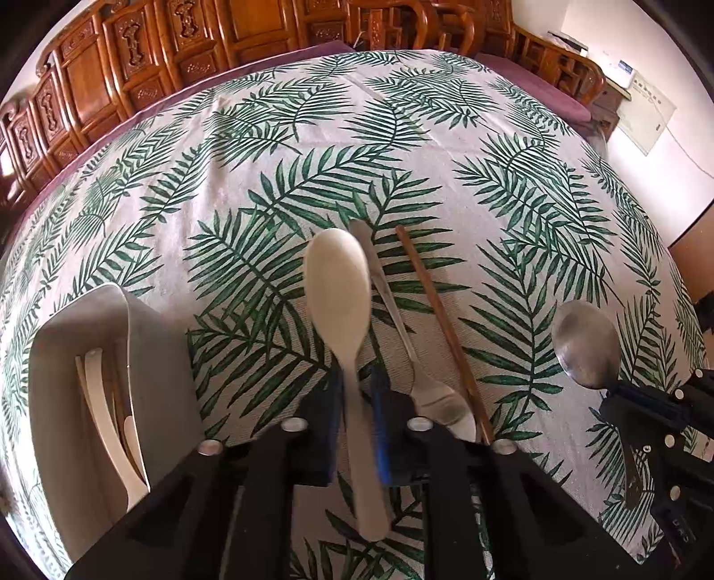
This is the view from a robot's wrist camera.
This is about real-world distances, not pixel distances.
dist the point at (317,379) to the point at (525,292)? No need to be exact. 13 cm.
How much is the distance from the point at (259,350) to the point at (312,258)? No need to be exact. 6 cm.
Do you think the point at (259,350) or the point at (257,471) is closer to the camera? The point at (257,471).
Which of the point at (358,513) and the point at (525,292) is at the greater distance from the camera? The point at (525,292).
Which has the larger distance to the camera, the point at (228,137) or the point at (317,379)? The point at (228,137).
